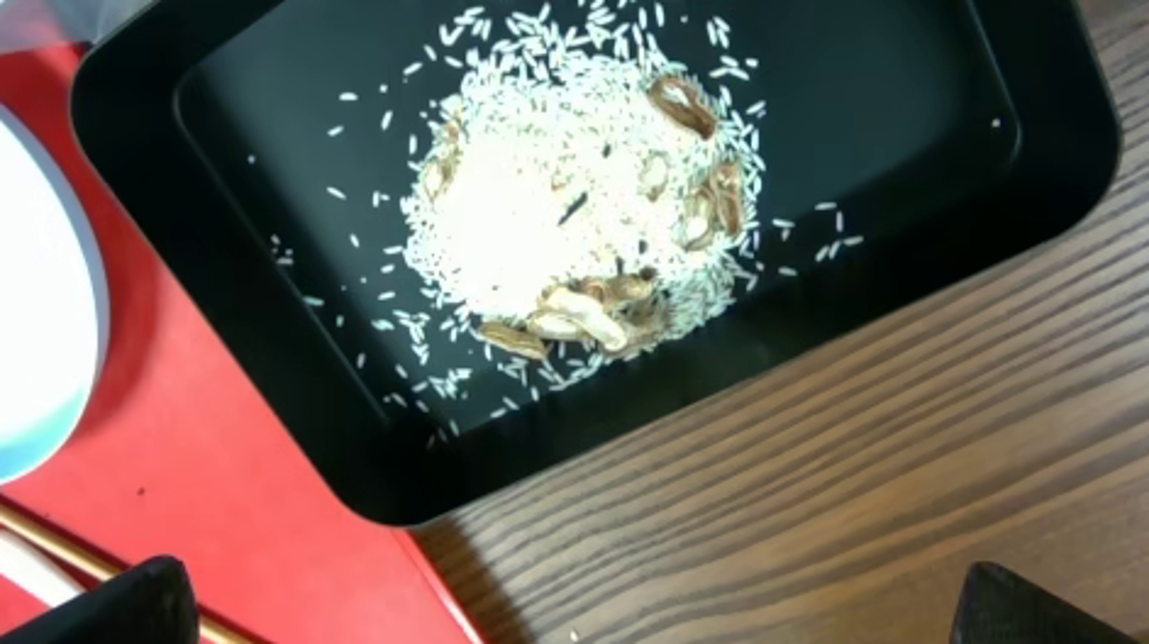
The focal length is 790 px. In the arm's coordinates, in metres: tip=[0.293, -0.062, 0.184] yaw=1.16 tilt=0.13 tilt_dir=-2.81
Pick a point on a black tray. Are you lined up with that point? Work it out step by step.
Black tray: pixel (940, 125)
Going straight down, the gripper lands at: (623, 232)
Error right in the image ≈ 0.101 m
Error up in the image ≈ 0.036 m
Image right, in the arm's axes = (cos(yaw), sin(yaw)) = (cos(1.16), sin(1.16)) = (0.399, 0.917)
Image up, in the arm's axes = (-sin(yaw), cos(yaw)) = (-0.917, 0.399)
Move = error right × image right + error up × image up = 0.101 × (0.399, 0.917) + 0.036 × (-0.917, 0.399) = (0.007, 0.107) m
New position = tip + move = (0.293, -0.062) + (0.007, 0.107) = (0.300, 0.045) m
Length of the move = √(0.007² + 0.107²) = 0.107 m
Lined up (within 0.02 m)? 0.107 ≥ 0.02, so no
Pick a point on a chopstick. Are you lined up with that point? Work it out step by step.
Chopstick: pixel (220, 635)
Going straight down, the gripper lands at: (623, 232)
Error right in the image ≈ -0.179 m
Error up in the image ≈ -0.195 m
Image right, in the arm's axes = (cos(yaw), sin(yaw)) = (cos(1.16), sin(1.16)) = (0.399, 0.917)
Image up, in the arm's axes = (-sin(yaw), cos(yaw)) = (-0.917, 0.399)
Move = error right × image right + error up × image up = -0.179 × (0.399, 0.917) + (-0.195) × (-0.917, 0.399) = (0.107, -0.242) m
New position = tip + move = (0.293, -0.062) + (0.107, -0.242) = (0.400, -0.304) m
Length of the move = √(0.107² + (-0.242)²) = 0.265 m
Lined up (within 0.02 m)? 0.265 ≥ 0.02, so no
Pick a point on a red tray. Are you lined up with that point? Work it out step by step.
Red tray: pixel (181, 479)
Going straight down, the gripper lands at: (623, 232)
Error right in the image ≈ -0.185 m
Error up in the image ≈ -0.114 m
Image right, in the arm's axes = (cos(yaw), sin(yaw)) = (cos(1.16), sin(1.16)) = (0.399, 0.917)
Image up, in the arm's axes = (-sin(yaw), cos(yaw)) = (-0.917, 0.399)
Move = error right × image right + error up × image up = -0.185 × (0.399, 0.917) + (-0.114) × (-0.917, 0.399) = (0.031, -0.215) m
New position = tip + move = (0.293, -0.062) + (0.031, -0.215) = (0.324, -0.277) m
Length of the move = √(0.031² + (-0.215)²) = 0.217 m
Lined up (within 0.02 m)? 0.217 ≥ 0.02, so no
